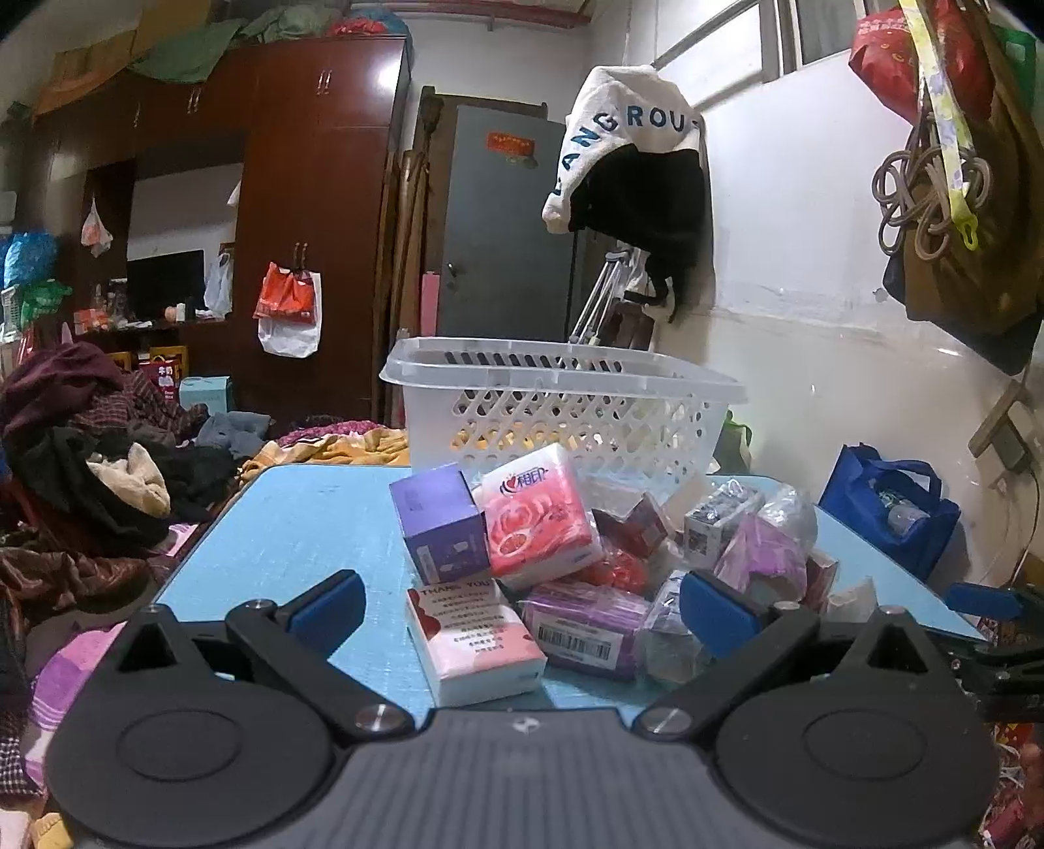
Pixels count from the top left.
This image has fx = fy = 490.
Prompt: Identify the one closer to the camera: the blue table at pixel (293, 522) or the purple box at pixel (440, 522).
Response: The purple box is the nearer one.

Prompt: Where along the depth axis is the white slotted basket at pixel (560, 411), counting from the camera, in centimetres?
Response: Close to 33.4 cm.

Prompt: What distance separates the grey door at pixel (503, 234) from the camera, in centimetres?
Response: 248.4 cm from the camera.

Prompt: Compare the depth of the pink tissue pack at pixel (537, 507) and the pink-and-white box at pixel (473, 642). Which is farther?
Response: My answer is the pink tissue pack.

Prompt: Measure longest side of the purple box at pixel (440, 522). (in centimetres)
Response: Approximately 6.1 cm.

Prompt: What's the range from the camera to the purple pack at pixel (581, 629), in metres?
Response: It's 0.223 m away.

